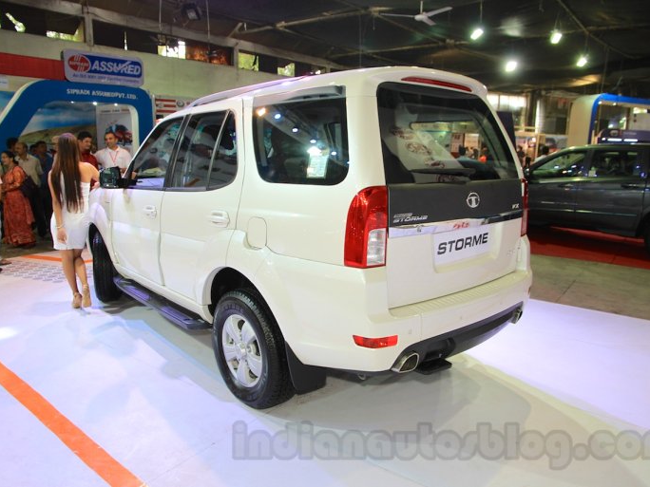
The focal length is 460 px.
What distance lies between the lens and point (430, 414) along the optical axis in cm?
263

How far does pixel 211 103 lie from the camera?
2929 millimetres

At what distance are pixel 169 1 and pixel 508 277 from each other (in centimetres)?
1069

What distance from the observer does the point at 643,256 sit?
669 centimetres

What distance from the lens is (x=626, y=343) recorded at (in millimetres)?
3619

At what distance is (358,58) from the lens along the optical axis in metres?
17.3

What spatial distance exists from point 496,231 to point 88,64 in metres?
7.33

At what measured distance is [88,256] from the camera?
6487 millimetres

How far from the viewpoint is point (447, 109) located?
2.55 m

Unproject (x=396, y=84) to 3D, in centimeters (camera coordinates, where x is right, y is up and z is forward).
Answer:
(34, 74, 216)

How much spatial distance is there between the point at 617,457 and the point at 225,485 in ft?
6.23

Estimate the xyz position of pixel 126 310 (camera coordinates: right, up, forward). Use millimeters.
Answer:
(-1835, -624, 4232)

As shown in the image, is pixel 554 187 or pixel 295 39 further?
pixel 295 39

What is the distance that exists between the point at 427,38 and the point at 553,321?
10.8m

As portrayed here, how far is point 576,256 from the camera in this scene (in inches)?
260

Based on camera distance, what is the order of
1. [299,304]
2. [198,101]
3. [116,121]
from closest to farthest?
[299,304] → [198,101] → [116,121]

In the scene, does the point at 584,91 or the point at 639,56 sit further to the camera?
the point at 584,91

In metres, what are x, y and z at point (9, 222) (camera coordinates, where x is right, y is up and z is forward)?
(-4.87, 0.32, 7.02)

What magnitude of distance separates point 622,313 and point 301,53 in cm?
1496

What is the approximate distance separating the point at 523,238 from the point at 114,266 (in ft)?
10.9

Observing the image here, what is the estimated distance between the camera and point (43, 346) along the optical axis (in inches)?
136

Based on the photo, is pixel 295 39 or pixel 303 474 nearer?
pixel 303 474

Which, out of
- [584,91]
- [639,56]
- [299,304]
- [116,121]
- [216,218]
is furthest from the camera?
[584,91]
